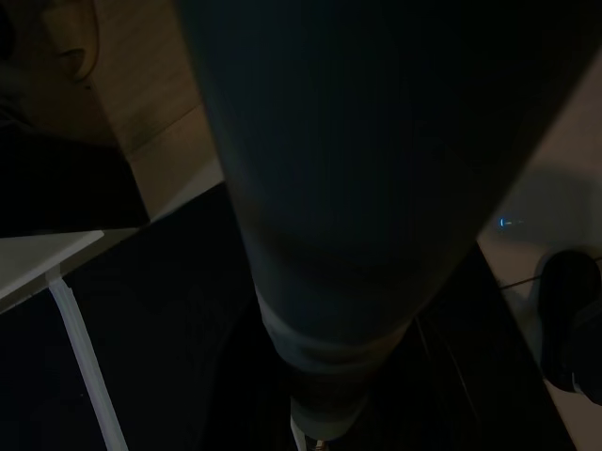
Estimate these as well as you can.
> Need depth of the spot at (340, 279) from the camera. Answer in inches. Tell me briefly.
The spot at (340, 279) is at a depth of 2.1 inches.
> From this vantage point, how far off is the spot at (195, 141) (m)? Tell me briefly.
The spot at (195, 141) is at a depth of 0.768 meters.
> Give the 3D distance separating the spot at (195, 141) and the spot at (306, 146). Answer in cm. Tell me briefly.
Taking depth into account, the spot at (195, 141) and the spot at (306, 146) are 77.5 centimeters apart.
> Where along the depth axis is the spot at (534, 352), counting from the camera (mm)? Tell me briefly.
In camera coordinates, the spot at (534, 352) has a depth of 572 millimeters.
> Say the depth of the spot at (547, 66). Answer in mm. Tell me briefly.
The spot at (547, 66) has a depth from the camera of 38 millimeters.
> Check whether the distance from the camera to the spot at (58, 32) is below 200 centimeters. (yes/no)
Yes
